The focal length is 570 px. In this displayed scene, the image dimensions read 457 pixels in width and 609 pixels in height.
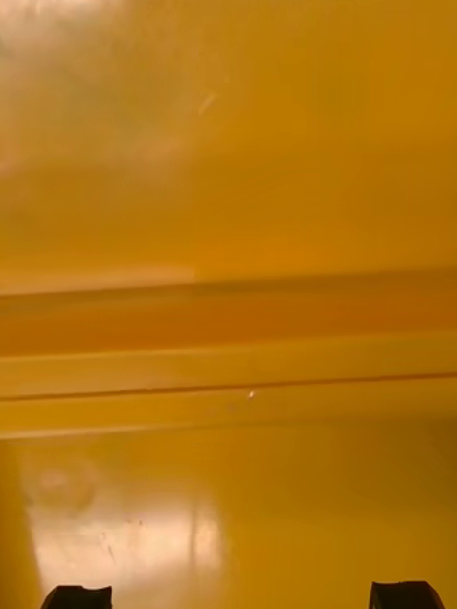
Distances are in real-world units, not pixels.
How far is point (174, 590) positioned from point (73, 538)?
0.060 m

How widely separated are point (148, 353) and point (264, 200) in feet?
0.281

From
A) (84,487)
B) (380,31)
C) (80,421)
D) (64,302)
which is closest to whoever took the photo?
(80,421)

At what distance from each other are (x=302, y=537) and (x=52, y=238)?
0.186 metres

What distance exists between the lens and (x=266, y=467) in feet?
0.885

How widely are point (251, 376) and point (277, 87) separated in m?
0.114

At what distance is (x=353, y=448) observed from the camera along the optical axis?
26.5 cm

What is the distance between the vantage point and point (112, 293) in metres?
0.248

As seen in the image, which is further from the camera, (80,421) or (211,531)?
(211,531)

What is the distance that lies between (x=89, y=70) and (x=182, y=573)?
0.790 feet

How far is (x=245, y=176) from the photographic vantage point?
0.234 metres

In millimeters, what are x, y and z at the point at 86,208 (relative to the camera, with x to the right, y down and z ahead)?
(-59, -40, 241)

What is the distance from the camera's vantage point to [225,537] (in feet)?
0.926

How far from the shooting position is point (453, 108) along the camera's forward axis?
224 mm

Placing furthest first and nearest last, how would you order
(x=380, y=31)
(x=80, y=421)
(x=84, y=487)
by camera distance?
(x=84, y=487) > (x=380, y=31) > (x=80, y=421)

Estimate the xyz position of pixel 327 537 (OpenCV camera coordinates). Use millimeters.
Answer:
(50, 118, 280)

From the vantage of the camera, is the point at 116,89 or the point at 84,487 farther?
the point at 84,487

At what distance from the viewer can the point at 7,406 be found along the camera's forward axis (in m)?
0.197

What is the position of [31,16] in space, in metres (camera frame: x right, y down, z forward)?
(-0.074, -0.108, 0.222)

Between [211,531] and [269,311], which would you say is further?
[211,531]

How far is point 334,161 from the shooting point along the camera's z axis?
0.231 m

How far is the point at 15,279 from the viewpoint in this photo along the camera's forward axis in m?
0.251
